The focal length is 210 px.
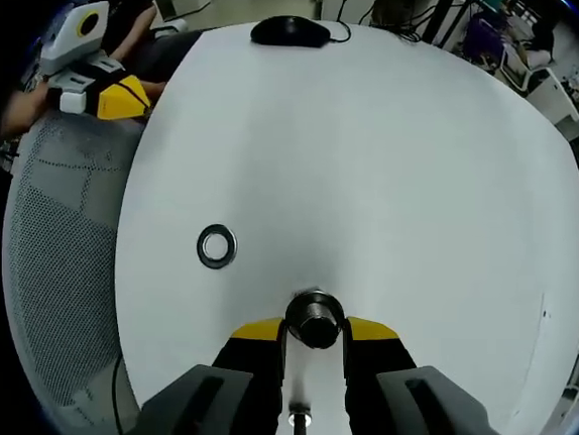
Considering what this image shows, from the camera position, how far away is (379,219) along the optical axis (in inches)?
6.65

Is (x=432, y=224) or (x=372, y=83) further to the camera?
(x=372, y=83)

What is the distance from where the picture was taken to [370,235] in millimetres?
166

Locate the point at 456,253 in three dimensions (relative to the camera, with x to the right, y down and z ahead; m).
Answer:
(0.160, 0.034, 0.157)

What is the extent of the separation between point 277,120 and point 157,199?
143 mm

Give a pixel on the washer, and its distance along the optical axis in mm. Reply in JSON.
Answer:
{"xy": [216, 245], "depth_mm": 170}

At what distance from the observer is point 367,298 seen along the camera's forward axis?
155 millimetres

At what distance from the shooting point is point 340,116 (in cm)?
19.5

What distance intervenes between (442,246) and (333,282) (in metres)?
0.11

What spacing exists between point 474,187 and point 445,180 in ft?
0.16

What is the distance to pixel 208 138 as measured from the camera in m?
0.20

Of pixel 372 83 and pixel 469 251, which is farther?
pixel 372 83

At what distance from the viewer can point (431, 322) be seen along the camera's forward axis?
5.70 inches

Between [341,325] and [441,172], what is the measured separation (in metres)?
0.18

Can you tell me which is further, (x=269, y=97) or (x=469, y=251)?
(x=269, y=97)

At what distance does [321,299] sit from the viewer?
0.399 ft

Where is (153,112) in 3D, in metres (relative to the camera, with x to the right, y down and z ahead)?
(-0.182, -0.139, 0.215)

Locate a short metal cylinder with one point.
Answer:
(315, 319)

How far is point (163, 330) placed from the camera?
15.5cm
